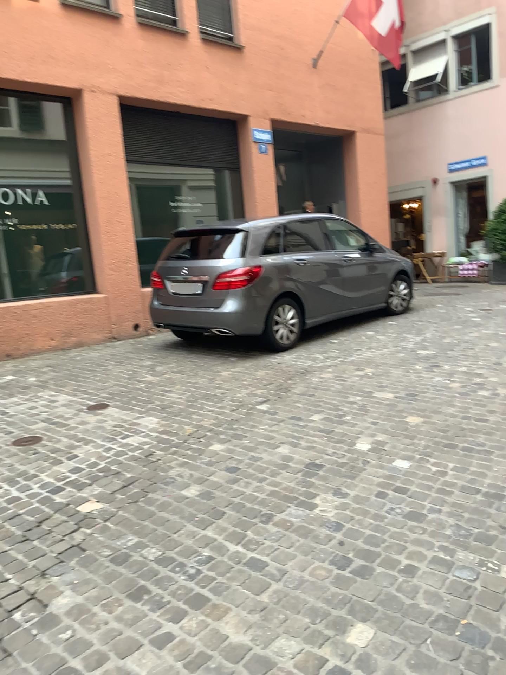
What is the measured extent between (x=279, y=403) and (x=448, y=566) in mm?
2301

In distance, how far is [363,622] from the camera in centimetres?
200

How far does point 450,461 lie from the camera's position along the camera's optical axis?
3.21 m

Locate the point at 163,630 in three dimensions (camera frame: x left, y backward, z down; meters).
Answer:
(0.32, -2.03, 1.09)

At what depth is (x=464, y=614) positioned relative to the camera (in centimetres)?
201

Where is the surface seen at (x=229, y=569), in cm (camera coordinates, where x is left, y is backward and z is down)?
(9, -235, 100)

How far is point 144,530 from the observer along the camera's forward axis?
268 centimetres

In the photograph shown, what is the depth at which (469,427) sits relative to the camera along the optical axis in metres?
3.70

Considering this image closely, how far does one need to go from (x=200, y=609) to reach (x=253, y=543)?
458mm

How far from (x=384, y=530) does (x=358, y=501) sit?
285 millimetres

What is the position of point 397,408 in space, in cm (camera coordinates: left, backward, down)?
(-108, -415, 58)

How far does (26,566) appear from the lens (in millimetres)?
2447

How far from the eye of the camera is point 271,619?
205cm

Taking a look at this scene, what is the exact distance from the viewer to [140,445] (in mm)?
3725

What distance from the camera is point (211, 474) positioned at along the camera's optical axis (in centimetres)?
324

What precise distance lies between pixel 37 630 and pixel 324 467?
173 centimetres
